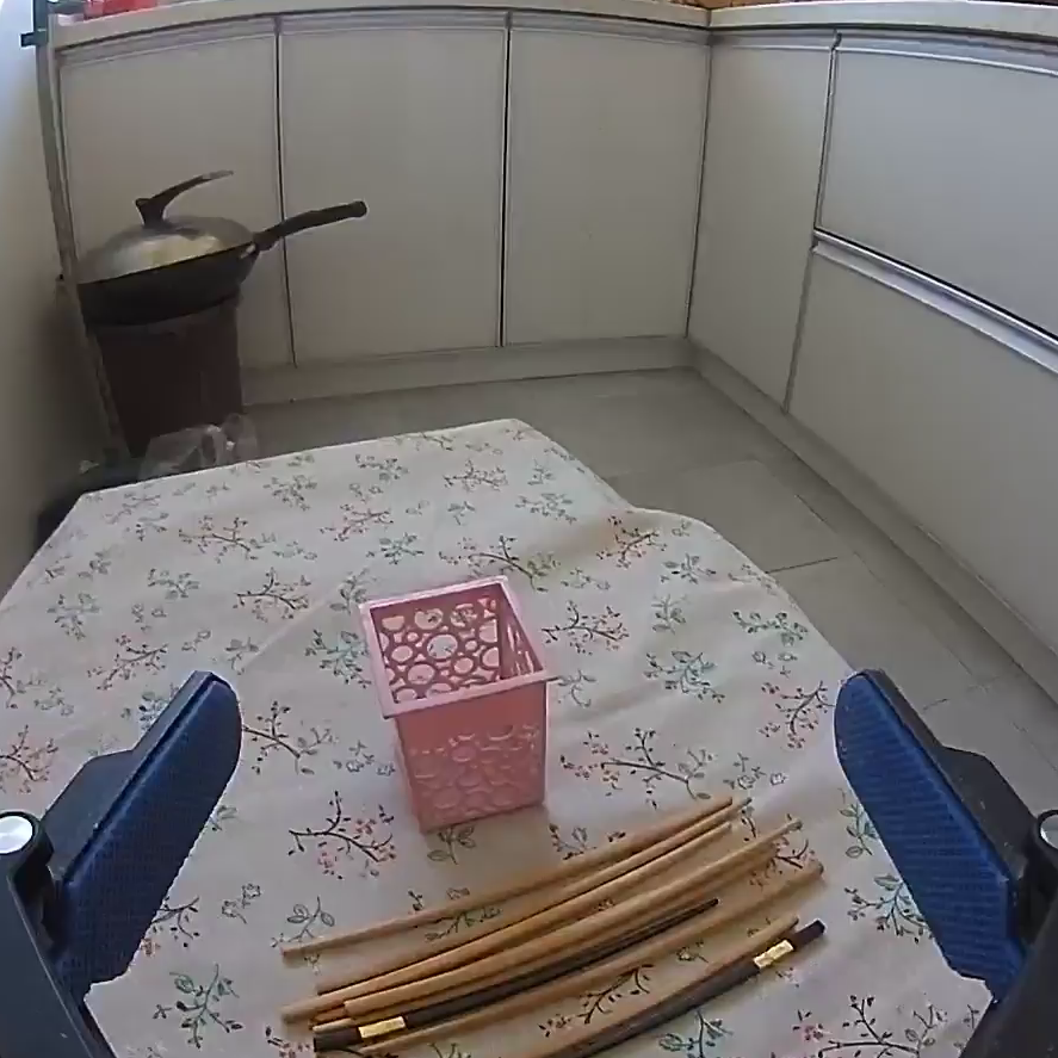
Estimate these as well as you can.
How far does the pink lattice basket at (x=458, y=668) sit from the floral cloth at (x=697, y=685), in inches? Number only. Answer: 6.1
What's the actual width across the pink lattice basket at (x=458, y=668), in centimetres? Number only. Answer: 6.9
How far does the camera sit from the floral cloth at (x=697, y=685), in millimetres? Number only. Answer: 436
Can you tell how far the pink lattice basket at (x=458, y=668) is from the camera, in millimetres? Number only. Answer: 375
